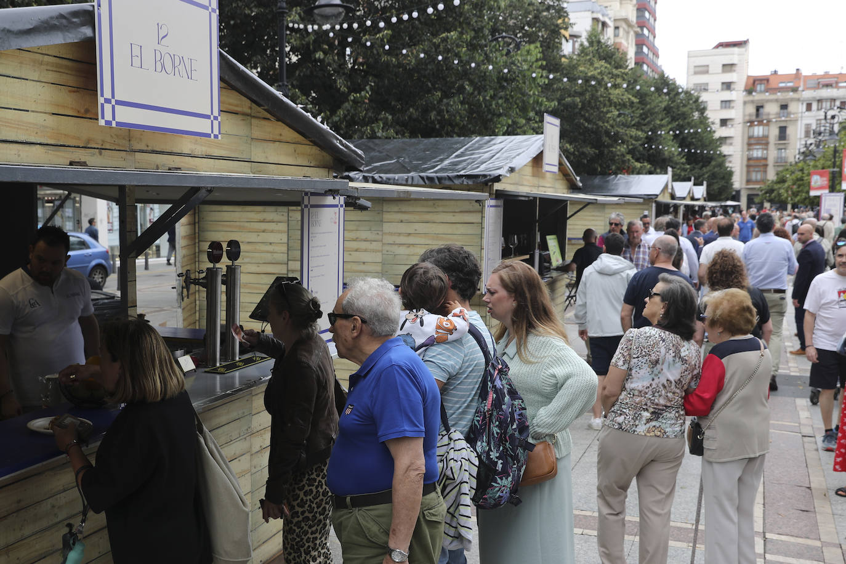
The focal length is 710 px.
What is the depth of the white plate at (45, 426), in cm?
328.9
